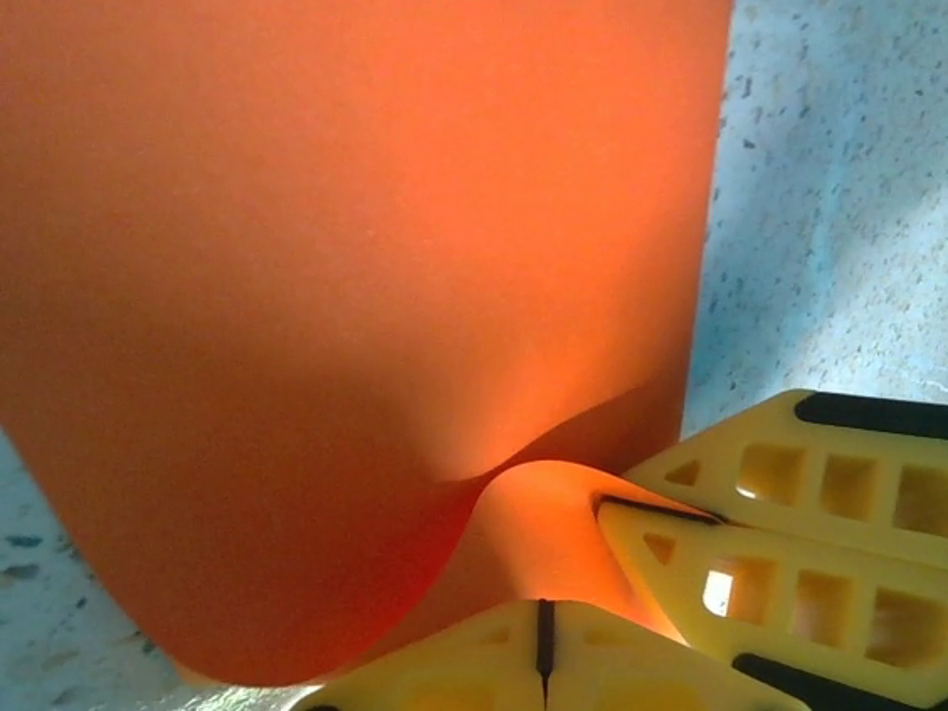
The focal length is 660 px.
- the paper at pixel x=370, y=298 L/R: Left.
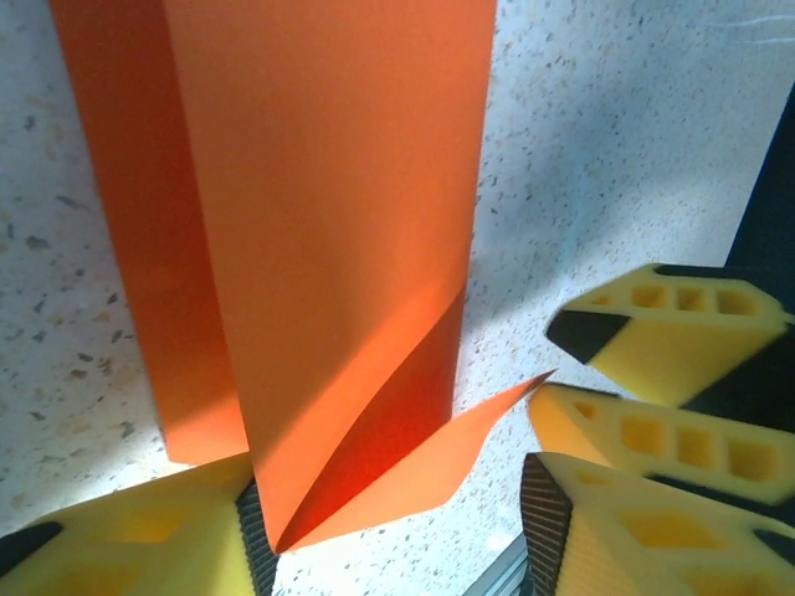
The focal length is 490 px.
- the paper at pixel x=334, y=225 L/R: Left.
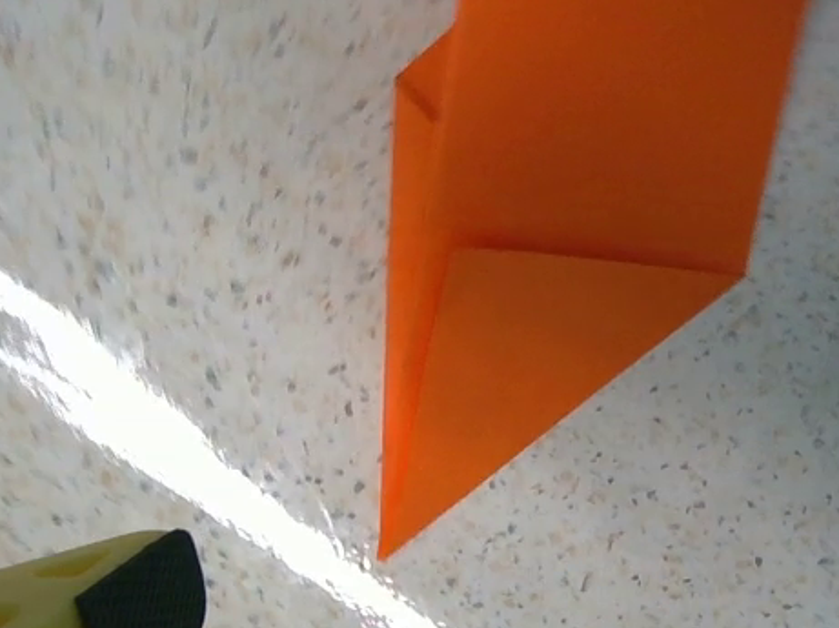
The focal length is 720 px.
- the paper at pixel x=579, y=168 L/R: Right.
